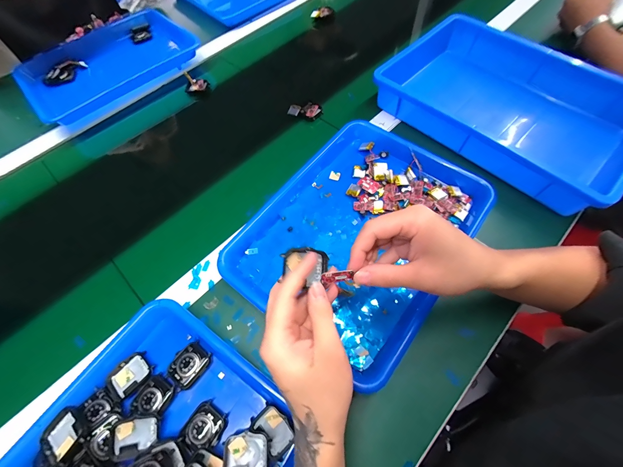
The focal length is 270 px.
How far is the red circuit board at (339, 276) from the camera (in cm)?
24.8
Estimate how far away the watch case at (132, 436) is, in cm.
27.6
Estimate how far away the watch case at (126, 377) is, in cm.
31.5
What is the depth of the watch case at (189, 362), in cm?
31.3
